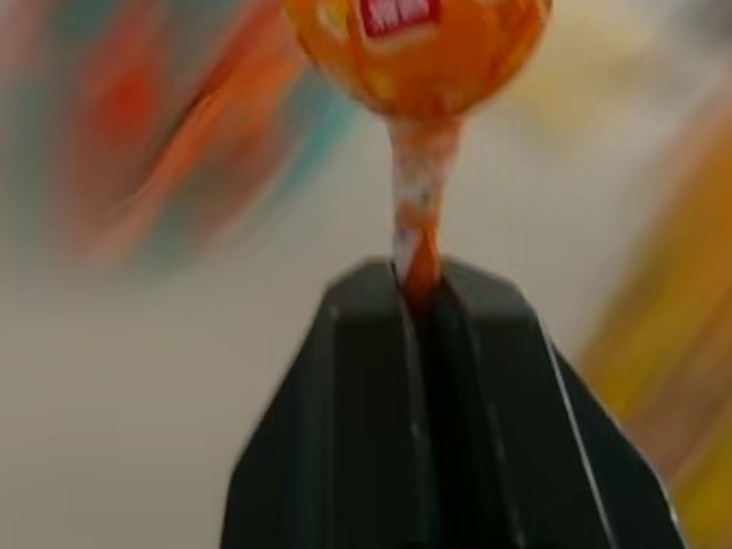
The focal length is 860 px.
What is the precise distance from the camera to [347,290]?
8.4 cm

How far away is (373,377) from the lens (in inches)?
2.71

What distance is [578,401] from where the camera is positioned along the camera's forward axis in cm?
6.9

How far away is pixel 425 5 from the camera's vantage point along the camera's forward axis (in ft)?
0.266

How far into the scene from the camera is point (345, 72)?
87 mm

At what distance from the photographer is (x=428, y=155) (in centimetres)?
9.0

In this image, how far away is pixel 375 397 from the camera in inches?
2.64

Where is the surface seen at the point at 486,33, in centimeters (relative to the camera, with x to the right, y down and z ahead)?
(1.2, -2.3, 8.2)

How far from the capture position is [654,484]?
66mm

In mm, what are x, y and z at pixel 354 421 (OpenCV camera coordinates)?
(-1, 11, 65)

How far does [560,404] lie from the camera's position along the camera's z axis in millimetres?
68
